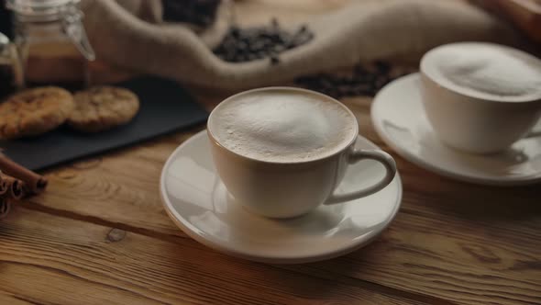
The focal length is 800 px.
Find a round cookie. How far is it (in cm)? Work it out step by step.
Location: (103, 108)
Edges: (68, 118), (138, 100)
Apparent span = sqrt((138 - 68)^2 + (118 - 100)^2) = 72 px
Real span: about 5.6 cm
Distance from the camera = focal length * real span / apparent span = 800 * 5.6 / 72 = 62.2 cm
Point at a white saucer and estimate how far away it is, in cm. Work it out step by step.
Location: (264, 233)
Edges: (161, 198), (387, 226)
Apparent span = sqrt((387 - 161)^2 + (226 - 198)^2) = 228 px
Real span: about 14.2 cm
Distance from the camera = focal length * real span / apparent span = 800 * 14.2 / 228 = 49.8 cm
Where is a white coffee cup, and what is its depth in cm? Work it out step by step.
Location: (292, 175)
Edges: (216, 168), (394, 174)
Apparent span = sqrt((394 - 216)^2 + (174 - 168)^2) = 178 px
Real span: about 10.8 cm
Distance from the camera = focal length * real span / apparent span = 800 * 10.8 / 178 = 48.5 cm
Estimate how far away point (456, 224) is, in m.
0.534
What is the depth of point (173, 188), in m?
0.515
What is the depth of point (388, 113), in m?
0.621
